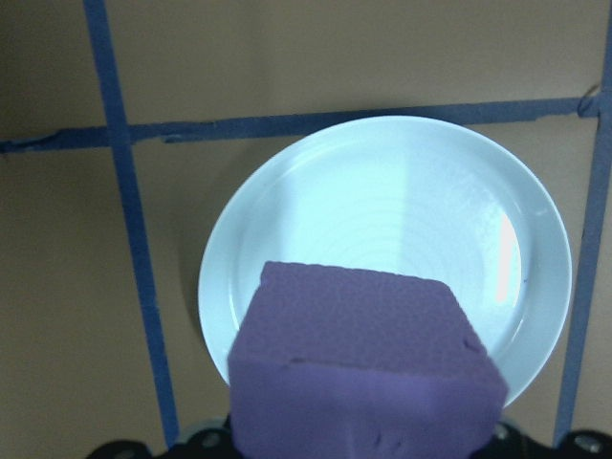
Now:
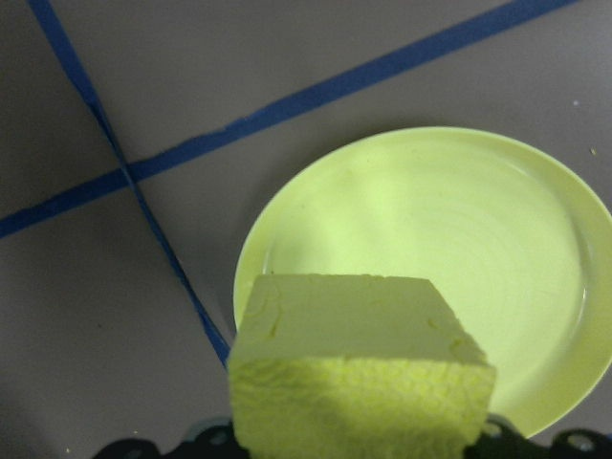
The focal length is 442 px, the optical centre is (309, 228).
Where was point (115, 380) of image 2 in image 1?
out of view
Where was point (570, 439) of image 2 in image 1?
on the gripper
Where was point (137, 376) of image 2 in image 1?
out of view
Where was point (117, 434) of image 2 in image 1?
out of view
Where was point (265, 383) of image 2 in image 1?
moved
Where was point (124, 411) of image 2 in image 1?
out of view
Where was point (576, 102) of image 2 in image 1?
out of view
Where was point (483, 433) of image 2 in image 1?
on the gripper
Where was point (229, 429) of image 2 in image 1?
on the gripper
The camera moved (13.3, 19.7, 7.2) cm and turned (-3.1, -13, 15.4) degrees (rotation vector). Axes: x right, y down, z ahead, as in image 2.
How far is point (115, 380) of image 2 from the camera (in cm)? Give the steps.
Match in image 1: out of view, so can't triangulate
Estimated depth ≈ 29.7 cm
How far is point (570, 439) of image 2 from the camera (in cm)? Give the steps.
Match in image 1: it moves with the camera, so can't triangulate
Estimated depth ≈ 10.6 cm
